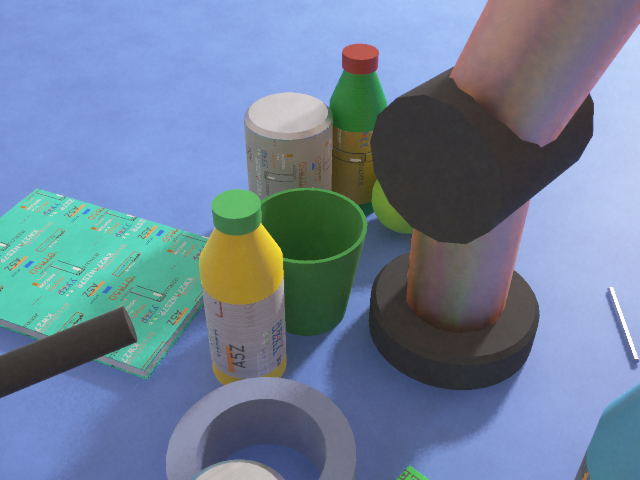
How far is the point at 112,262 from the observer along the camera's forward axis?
23.85 inches

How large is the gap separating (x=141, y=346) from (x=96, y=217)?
16.8 cm

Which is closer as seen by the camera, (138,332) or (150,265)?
(138,332)

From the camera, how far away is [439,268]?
0.485 metres

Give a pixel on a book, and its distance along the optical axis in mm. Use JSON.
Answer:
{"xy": [97, 275], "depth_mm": 594}

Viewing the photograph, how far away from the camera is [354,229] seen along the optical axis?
1.798ft

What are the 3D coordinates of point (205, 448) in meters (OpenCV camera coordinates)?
(-0.070, 0.127, 0.444)

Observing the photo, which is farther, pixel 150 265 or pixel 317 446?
pixel 150 265

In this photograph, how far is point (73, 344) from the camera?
395mm

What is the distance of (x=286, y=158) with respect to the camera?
0.588 meters

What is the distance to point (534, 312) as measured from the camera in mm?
531

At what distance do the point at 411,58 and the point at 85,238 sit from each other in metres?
0.492

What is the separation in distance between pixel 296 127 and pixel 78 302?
0.221 m

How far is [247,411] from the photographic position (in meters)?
0.459

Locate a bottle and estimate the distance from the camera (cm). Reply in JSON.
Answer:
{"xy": [243, 291], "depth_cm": 45.4}

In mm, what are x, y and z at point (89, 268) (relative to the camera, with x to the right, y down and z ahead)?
(-190, 24, 600)

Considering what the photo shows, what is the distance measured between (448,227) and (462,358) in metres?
0.109

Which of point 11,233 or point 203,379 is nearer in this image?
point 203,379

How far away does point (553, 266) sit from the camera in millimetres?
622
